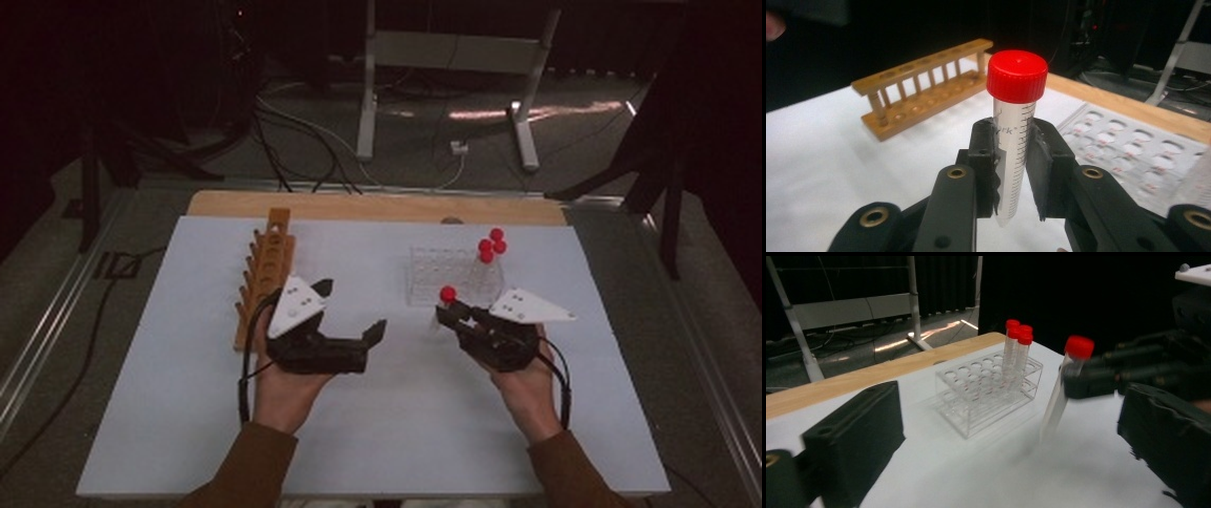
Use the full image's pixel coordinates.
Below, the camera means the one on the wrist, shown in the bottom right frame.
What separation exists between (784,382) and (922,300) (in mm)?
1331

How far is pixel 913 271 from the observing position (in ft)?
5.119

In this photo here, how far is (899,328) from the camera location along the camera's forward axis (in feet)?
6.786

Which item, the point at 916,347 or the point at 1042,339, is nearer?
the point at 1042,339

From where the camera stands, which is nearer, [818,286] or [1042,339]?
[1042,339]

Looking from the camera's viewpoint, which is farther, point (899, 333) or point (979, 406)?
point (899, 333)

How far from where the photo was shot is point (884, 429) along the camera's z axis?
0.077m

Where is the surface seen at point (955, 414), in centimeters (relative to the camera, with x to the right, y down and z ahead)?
(-5.2, 5.0, 36.1)

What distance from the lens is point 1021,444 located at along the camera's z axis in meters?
0.326

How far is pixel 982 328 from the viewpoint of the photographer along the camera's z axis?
1643mm

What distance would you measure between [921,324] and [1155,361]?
86.19 inches

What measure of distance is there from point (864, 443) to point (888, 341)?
6.457ft

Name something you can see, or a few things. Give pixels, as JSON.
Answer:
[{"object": "clear plastic rack", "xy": [976, 397]}]

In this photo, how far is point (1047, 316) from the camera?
1.261m

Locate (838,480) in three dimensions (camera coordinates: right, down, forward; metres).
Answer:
(-0.039, 0.026, 0.059)

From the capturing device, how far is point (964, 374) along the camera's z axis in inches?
13.16

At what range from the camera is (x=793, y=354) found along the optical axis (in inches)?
61.99

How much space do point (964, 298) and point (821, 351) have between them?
58.84 inches
